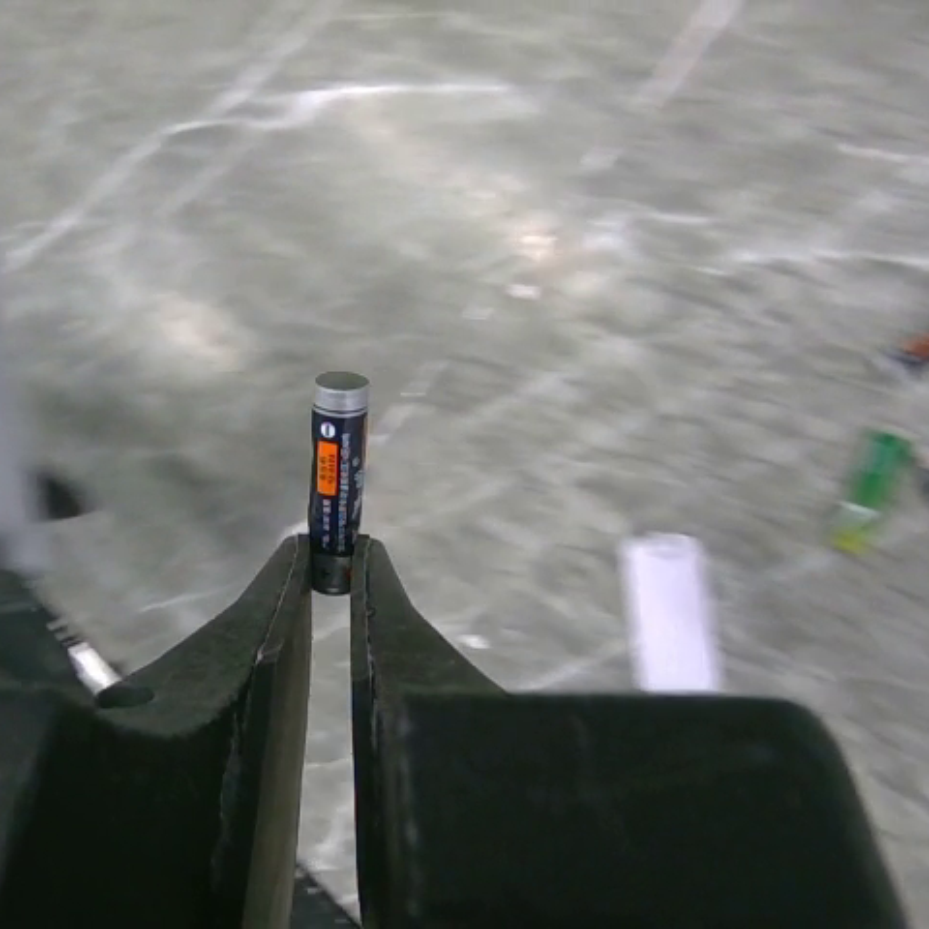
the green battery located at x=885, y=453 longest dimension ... 42 millimetres
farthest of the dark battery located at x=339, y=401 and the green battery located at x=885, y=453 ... the green battery
